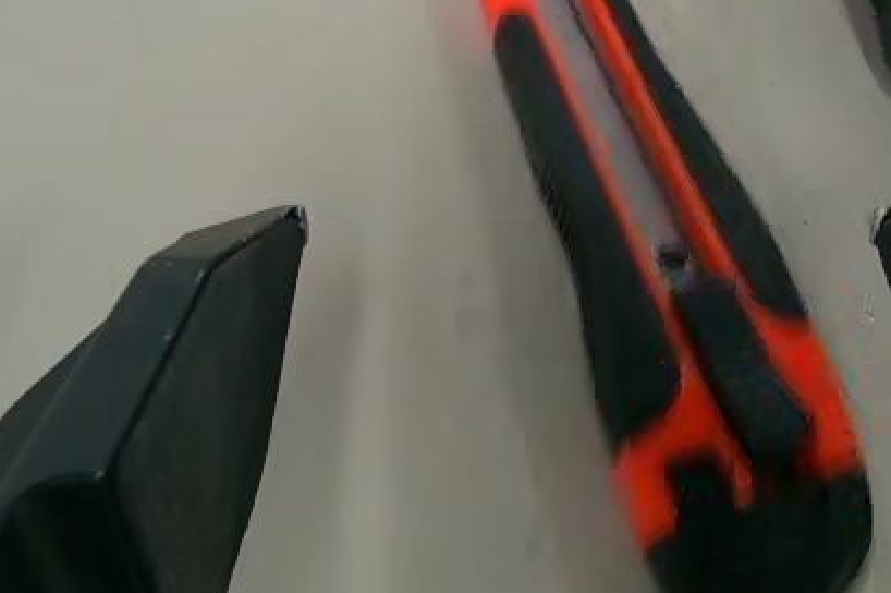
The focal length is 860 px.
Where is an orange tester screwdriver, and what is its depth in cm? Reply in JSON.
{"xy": [715, 384], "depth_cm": 13.2}
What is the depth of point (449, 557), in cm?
12.6
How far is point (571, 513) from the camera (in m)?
0.13
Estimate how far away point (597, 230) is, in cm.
14.9
